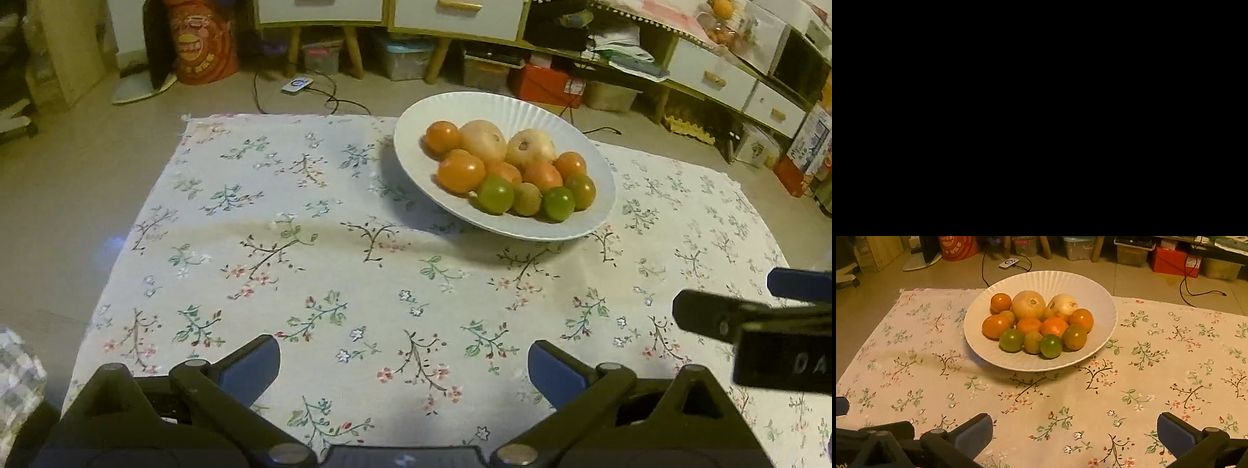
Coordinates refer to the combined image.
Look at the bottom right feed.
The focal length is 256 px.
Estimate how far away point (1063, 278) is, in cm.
40.4
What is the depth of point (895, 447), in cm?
6.4
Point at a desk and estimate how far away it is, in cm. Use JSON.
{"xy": [1197, 363], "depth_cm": 32.2}
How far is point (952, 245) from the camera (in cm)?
117.5
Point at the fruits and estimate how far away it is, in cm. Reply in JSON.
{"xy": [1036, 324], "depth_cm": 33.1}
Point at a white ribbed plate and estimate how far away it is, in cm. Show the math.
Location: (1104, 301)
Edges: (964, 336), (1115, 307)
Apparent span = sqrt((1115 - 964)**2 + (336 - 307)**2) = 154 px
Actual span ~ 20.6 cm
Depth = focal length * actual span / apparent span = 256 * 20.6 / 154 = 34.2 cm
